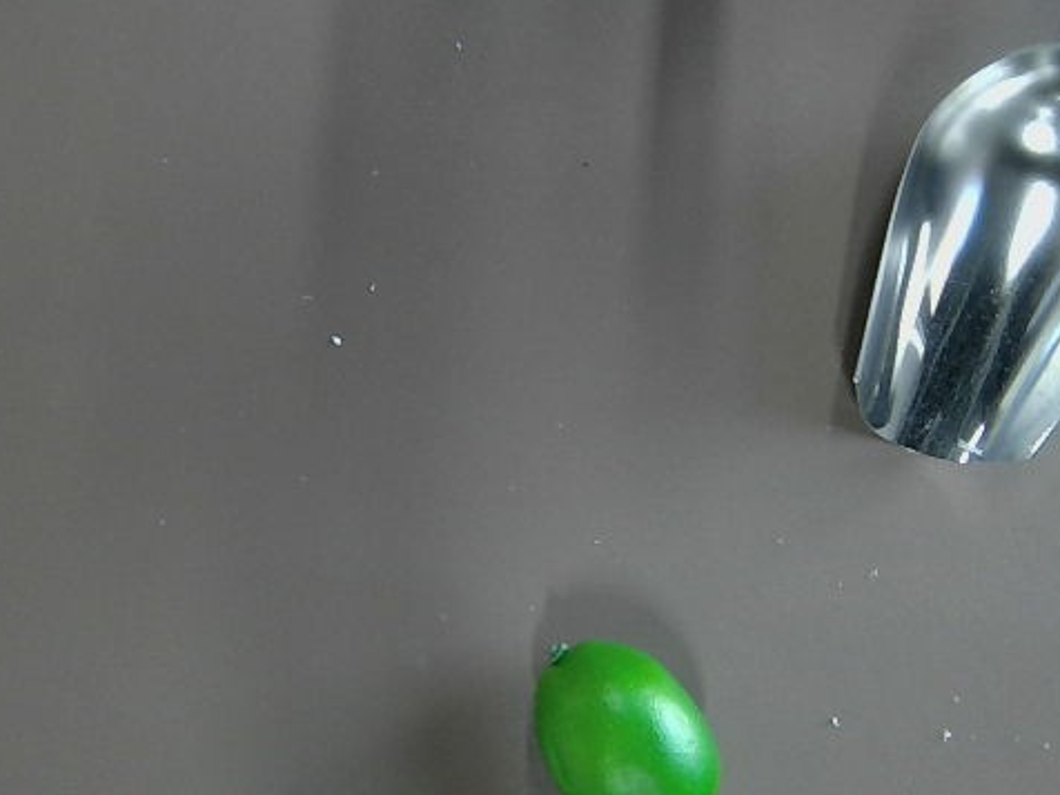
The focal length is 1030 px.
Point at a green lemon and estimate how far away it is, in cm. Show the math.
Location: (626, 742)
Endpoints: (540, 744), (713, 744)
Apparent size = 713 - 540 = 173 px
True size ≈ 5.6 cm
Depth = focal length * true size / apparent size = 1030 * 5.6 / 173 = 33.3 cm
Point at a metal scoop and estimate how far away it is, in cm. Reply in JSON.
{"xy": [1043, 212], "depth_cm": 35.6}
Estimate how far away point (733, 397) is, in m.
0.378
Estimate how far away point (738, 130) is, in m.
0.385
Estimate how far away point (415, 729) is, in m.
0.368
